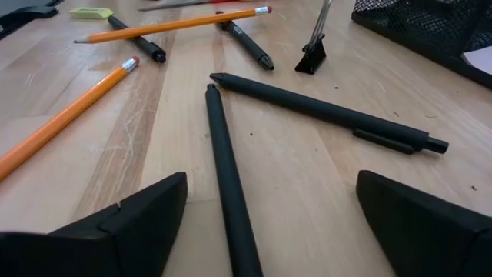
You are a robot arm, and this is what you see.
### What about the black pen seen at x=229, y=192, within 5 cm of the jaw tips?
Yes

